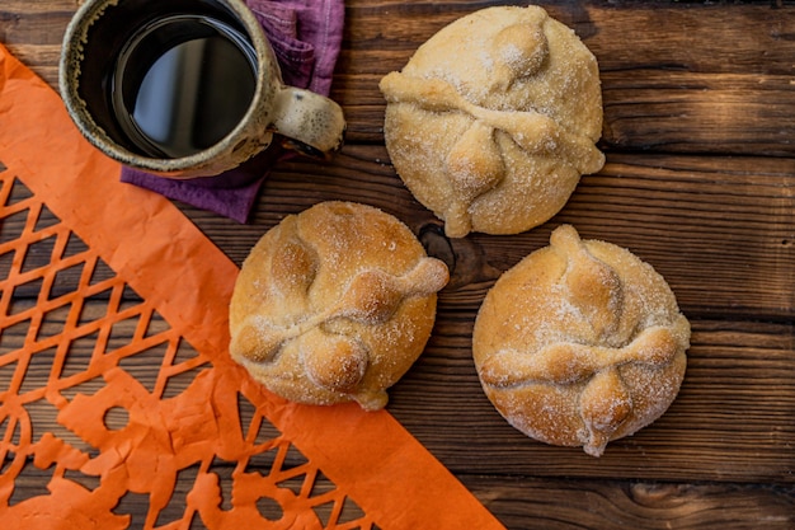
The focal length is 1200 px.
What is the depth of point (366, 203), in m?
0.621
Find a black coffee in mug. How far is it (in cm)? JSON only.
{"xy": [182, 84], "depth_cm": 55.4}
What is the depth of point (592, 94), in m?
0.593
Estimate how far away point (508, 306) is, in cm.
59.5
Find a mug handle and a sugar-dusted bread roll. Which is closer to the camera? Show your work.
Mug handle: at (309, 122), depth ≈ 51.0 cm
Sugar-dusted bread roll: at (494, 121), depth ≈ 56.3 cm
Compare the depths: 51.0 < 56.3
Closer to the camera: mug handle
